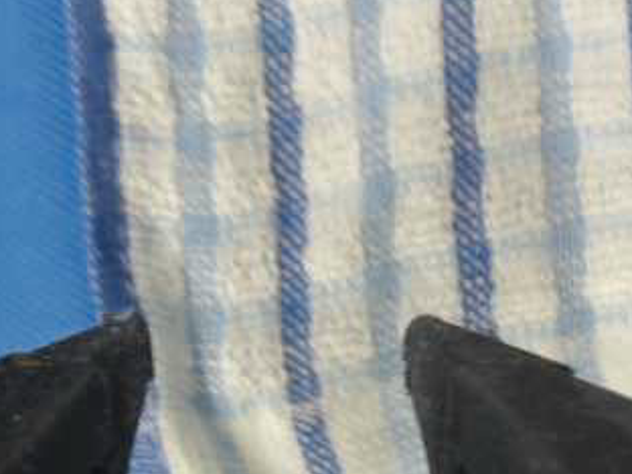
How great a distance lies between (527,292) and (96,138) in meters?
0.07

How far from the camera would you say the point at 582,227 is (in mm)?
207

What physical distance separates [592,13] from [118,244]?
3.20 inches

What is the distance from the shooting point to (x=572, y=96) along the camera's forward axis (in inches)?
8.11

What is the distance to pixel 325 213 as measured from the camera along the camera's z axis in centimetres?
20.8

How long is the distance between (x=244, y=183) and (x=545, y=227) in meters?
0.05

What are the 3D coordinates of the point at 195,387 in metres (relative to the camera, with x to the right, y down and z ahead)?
(-0.019, 0.024, 0.209)

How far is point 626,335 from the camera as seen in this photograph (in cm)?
20.8

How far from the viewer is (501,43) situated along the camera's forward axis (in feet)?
0.68

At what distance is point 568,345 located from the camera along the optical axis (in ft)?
0.68

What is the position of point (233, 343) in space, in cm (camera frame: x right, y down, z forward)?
(-1.3, 1.7, 20.8)

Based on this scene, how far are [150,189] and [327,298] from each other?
3.3cm

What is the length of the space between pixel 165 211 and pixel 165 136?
0.01m

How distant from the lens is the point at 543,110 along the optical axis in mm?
206

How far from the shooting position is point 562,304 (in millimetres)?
208

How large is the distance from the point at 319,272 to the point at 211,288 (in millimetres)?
17

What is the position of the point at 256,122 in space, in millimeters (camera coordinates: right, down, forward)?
(-9, -18, 207)

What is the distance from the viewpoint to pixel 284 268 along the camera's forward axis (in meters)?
0.21
